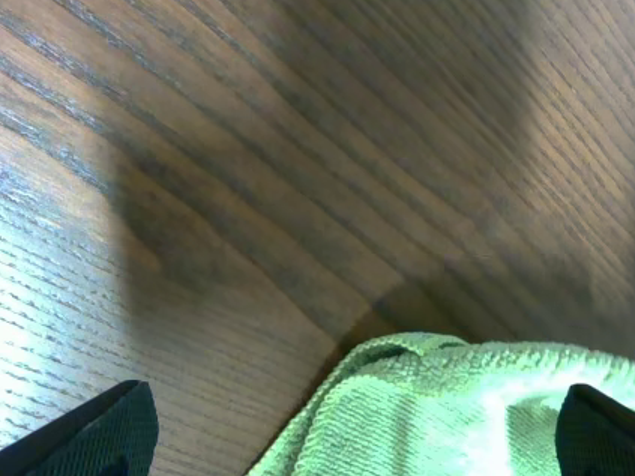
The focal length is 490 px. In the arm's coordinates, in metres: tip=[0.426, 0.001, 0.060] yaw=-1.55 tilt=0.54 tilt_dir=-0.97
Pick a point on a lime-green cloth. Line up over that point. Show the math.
Lime-green cloth: at (424, 428)
Where the gripper would land: (251, 306)
Offset right in the image ≈ 0.057 m
Offset up in the image ≈ -0.048 m
Image right, in the arm's axes = (cos(yaw), sin(yaw)) = (cos(-1.55), sin(-1.55)) = (0.021, -1.000)
Image up, in the arm's axes = (-sin(yaw), cos(yaw)) = (1.000, 0.021)
Move = offset right · image right + offset up · image up = 0.057 · (0.021, -1.000) + (-0.048) · (1.000, 0.021) = (-0.047, -0.058) m
Target = tip + move = (0.426, 0.001) + (-0.047, -0.058) = (0.379, -0.057) m
Distance to move = √((-0.047)² + (-0.058)²) = 0.075 m
Lined up before moving (within 0.02 m)? 0.075 ≥ 0.02, so no
